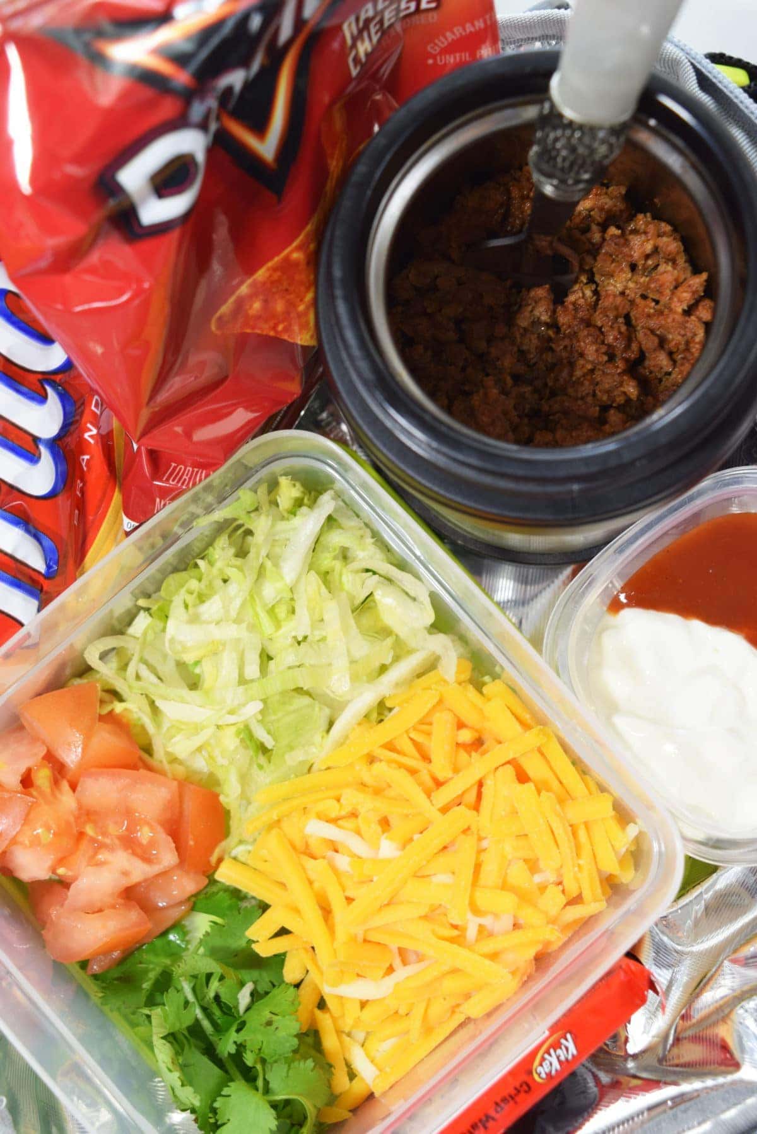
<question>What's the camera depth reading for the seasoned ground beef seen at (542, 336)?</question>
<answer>It's 27.6 cm away.</answer>
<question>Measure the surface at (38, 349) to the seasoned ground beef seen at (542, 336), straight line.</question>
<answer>Around 11.5 cm, point to point.</answer>
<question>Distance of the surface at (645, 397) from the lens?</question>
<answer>Around 27.2 cm.</answer>
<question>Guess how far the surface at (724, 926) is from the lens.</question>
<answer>It's about 33.3 cm away.</answer>
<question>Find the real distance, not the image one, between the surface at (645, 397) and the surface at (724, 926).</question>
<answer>Just about 15.1 cm.</answer>
